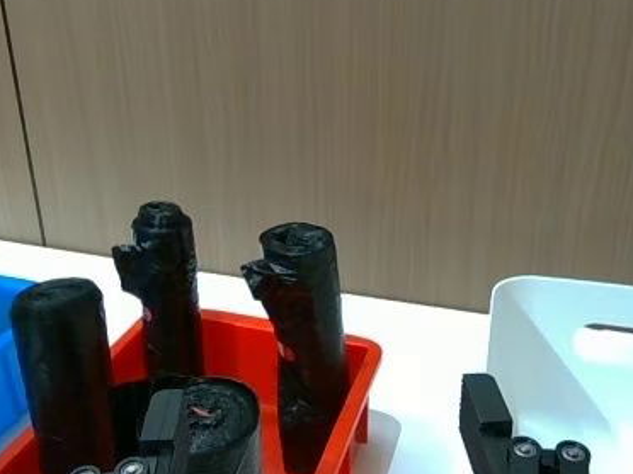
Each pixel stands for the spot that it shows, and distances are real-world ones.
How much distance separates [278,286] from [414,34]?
269 millimetres

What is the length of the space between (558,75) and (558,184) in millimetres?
92

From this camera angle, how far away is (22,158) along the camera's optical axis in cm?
71.3

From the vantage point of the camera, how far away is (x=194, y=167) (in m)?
0.657

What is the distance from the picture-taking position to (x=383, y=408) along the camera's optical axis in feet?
1.678

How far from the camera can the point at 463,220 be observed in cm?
59.9

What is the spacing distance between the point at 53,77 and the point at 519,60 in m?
0.449

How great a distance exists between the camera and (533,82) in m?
0.532

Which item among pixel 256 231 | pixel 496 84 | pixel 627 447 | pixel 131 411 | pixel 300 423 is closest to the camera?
pixel 131 411

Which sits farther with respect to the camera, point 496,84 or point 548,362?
point 496,84

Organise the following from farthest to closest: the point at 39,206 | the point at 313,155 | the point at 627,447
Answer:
the point at 39,206 > the point at 313,155 > the point at 627,447

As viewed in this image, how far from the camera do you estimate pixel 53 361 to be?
0.332m

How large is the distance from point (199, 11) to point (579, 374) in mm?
430

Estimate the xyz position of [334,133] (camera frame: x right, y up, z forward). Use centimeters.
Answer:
(1.6, 9.4, 60.0)

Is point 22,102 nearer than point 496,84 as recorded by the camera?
No

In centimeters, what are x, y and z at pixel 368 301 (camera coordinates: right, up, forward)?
(5.0, -6.1, 65.1)

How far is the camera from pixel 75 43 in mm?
640

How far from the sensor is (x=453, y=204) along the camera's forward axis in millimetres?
596

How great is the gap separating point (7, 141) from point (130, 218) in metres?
0.160

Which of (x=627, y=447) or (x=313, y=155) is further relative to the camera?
(x=313, y=155)

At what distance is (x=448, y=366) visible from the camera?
1.829ft

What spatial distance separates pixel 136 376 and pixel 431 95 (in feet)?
1.058

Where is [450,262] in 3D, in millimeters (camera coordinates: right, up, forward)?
(123, -23, 620)
